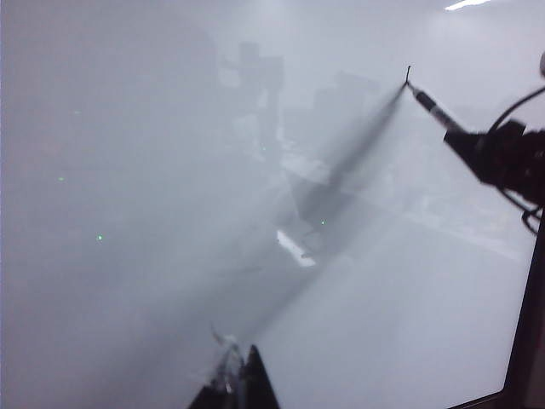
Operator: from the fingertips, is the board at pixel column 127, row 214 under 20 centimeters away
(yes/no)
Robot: No
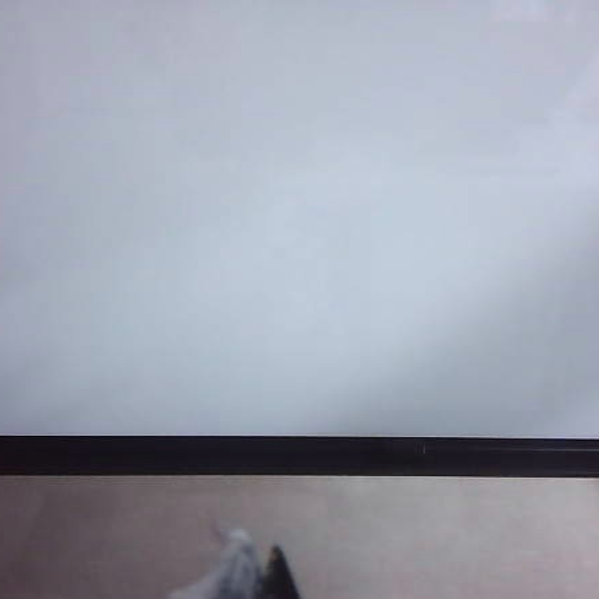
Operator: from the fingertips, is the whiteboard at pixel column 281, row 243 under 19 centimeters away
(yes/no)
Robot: No
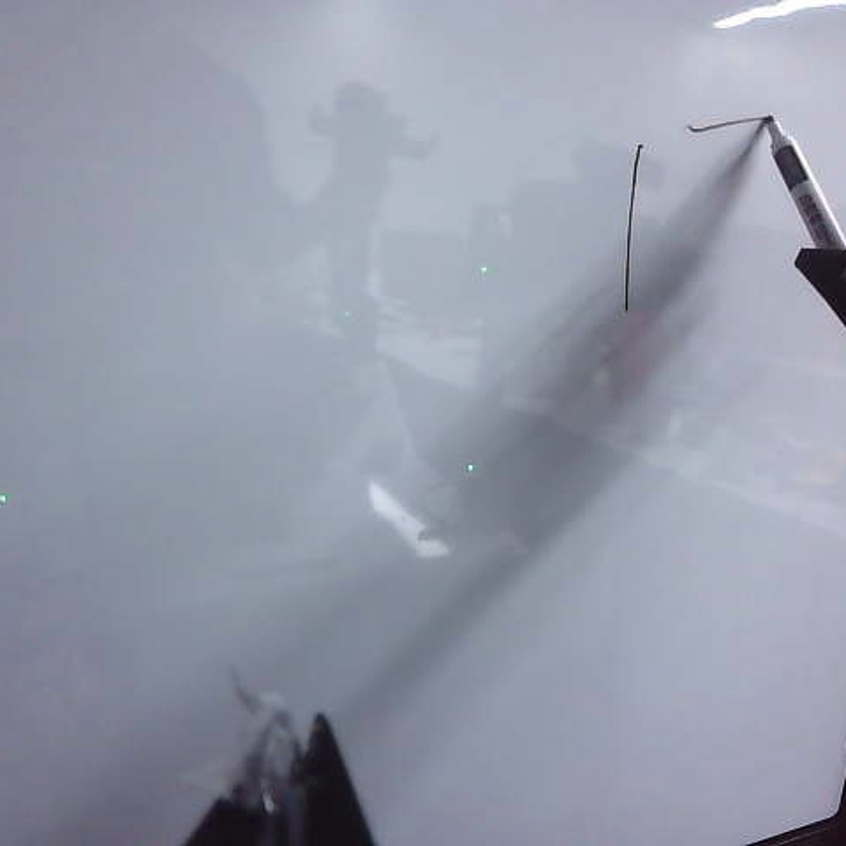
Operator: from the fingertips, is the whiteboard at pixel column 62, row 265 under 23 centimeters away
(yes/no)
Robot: No
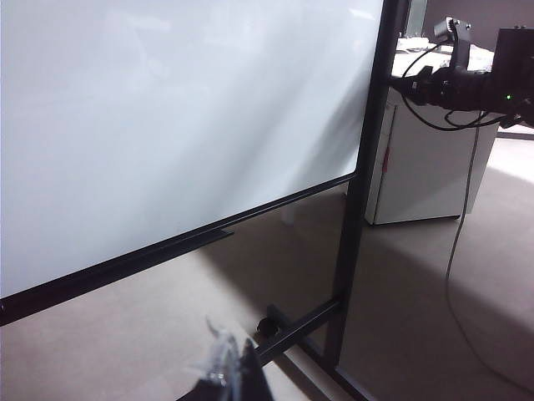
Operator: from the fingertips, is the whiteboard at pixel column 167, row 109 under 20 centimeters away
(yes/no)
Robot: No
